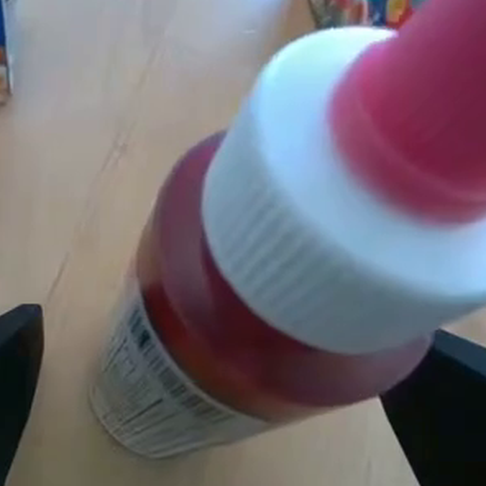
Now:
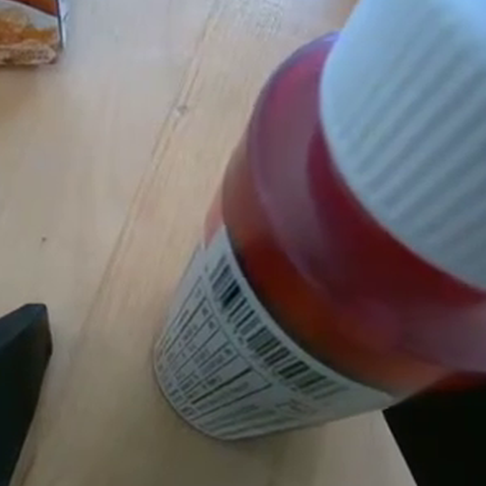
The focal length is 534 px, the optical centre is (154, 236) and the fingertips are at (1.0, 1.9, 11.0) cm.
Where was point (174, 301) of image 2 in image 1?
[106, 333]
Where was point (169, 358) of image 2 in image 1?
[101, 385]
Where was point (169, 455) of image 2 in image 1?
[103, 471]
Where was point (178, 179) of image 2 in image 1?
[116, 216]
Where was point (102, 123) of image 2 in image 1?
[47, 162]
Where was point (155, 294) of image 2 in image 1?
[93, 320]
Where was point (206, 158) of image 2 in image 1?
[141, 198]
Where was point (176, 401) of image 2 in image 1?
[108, 423]
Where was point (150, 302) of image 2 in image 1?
[88, 328]
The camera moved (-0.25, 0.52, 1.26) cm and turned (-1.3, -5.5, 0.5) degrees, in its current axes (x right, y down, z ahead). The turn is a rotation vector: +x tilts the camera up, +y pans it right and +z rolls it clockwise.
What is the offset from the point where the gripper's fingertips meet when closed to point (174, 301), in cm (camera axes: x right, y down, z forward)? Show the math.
Match in image 1: (106, 333)
Lens distortion: small
Without the rotation = (106, 333) rotated by (1.3, 5.5, -0.5) degrees = (158, 320)
Shift in y = 320 - 301 = 19 px
Pixels from centre = 320 - 236 = 84 px
Depth = (focal length * move down - pixels from centre * move ahead) / shift = (534 * 0.52 - 84 * 1.26) / 19 = (277.68 - 105.84) / 19 = 171.84 / 19 = 9.0 cm
Right of the camera = (x - centre x) * depth / focal length = (174 - 154) * 9.0 / 534 = 0.3 cm
Down from the camera = (y - centre y) * depth / focal length = (301 - 236) * 9.0 / 534 = 1.1 cm
From the fingertips = (right, down, depth) - fingertips = (0.3, 1.1, 9.0) - (1.0, 1.9, 11.0) = (-0.7, -0.8, -2.0) cm
Between the fingers? maybe
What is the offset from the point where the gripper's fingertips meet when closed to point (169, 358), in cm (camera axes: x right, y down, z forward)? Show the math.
Match in image 1: (101, 385)
Lens distortion: small, but the point shifts too little to triangulate reliably
Depth ~ 9.4 cm
Right of the camera = (x - centre x) * depth / focal length = (169 - 154) * 9.4 / 534 = 0.3 cm
Down from the camera = (y - centre y) * depth / focal length = (358 - 236) * 9.4 / 534 = 2.1 cm
From the fingertips = (right, down, depth) - fingertips = (0.3, 2.1, 9.4) - (1.0, 1.9, 11.0) = (-0.7, 0.2, -1.6) cm
Between the fingers? yes
